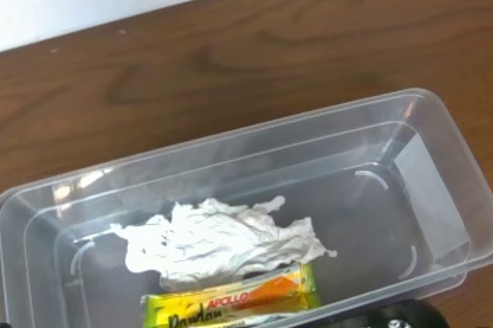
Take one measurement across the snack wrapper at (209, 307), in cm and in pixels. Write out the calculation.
Physical size ~ 13.4 cm
Edge pixels: (143, 323), (314, 282)
Size in the image = sqrt((314 - 143)**2 + (323 - 282)**2) = 176 px
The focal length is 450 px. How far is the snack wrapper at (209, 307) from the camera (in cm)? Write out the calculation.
Distance = focal length * physical size / size in the image = 450 * 13.4 / 176 = 34.3 cm
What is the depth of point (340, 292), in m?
0.37
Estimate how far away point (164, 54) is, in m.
0.46
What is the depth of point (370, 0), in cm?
49.1
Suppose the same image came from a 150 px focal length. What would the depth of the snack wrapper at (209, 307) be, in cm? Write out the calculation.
Distance = focal length * physical size / size in the image = 150 * 13.4 / 176 = 11.4 cm
